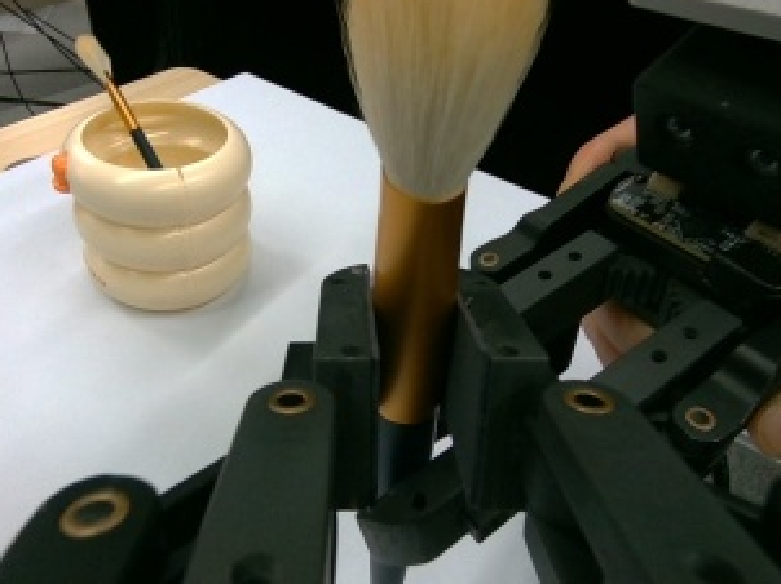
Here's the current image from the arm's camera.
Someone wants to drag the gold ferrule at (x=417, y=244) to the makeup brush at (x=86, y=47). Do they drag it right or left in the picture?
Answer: Left
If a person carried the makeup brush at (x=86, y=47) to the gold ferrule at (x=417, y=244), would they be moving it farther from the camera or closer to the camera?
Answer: Closer
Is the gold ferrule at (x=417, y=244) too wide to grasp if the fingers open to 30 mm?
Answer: No
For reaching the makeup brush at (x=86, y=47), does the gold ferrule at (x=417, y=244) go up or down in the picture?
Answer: Up
